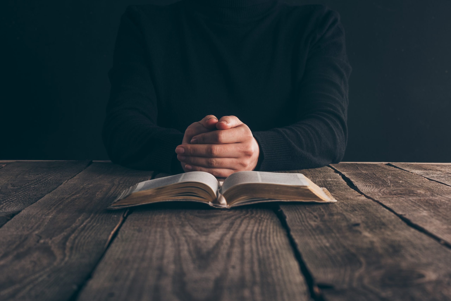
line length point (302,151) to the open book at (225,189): 9.8 inches
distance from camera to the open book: 21.9 inches
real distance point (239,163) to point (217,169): 1.4 inches
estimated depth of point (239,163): 27.6 inches
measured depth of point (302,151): 30.1 inches
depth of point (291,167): 30.1 inches
